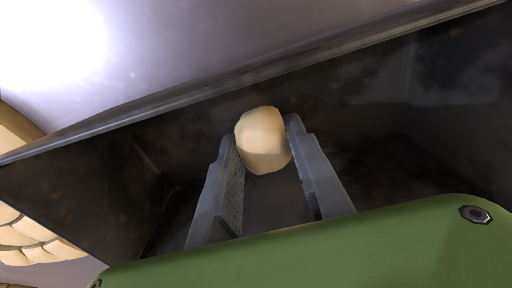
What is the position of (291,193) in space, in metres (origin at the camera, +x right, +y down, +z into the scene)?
(0.028, 0.039, 0.144)

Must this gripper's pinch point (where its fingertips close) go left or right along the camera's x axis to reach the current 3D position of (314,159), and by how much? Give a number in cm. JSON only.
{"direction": "right", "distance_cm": 2.1}

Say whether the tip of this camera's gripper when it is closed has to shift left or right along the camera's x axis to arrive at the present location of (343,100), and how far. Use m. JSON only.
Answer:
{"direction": "right", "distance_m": 0.062}

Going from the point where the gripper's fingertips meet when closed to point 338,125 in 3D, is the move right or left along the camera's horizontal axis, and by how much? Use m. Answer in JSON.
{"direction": "right", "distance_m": 0.064}

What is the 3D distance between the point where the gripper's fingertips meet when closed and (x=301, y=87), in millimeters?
42

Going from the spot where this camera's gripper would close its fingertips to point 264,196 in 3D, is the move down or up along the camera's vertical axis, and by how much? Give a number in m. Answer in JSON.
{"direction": "down", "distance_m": 0.056}

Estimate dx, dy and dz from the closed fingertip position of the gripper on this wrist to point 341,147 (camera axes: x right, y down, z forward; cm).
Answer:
(7.2, 1.6, 1.7)

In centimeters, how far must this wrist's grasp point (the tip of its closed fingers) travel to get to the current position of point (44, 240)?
29.8

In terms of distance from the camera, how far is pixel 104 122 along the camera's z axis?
0.066 meters

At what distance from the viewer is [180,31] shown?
0.116 m

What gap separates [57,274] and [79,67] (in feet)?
1.262

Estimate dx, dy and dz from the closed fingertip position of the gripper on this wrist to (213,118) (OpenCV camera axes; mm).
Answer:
(-39, -8, 1)

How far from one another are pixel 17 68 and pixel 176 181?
5.45 inches

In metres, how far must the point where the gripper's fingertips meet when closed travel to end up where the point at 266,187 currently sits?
0.052

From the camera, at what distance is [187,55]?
12.4 centimetres

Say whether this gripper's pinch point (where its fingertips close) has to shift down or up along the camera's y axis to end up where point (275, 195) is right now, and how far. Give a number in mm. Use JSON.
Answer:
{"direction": "down", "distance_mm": 55}

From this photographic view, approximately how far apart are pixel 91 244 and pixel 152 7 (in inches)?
5.92

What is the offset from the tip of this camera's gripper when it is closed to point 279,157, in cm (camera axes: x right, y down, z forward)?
(1.0, 2.1, -3.1)

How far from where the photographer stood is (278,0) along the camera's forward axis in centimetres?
10.8

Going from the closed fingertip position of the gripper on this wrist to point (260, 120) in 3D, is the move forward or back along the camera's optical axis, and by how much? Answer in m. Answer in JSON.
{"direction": "back", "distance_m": 0.039}
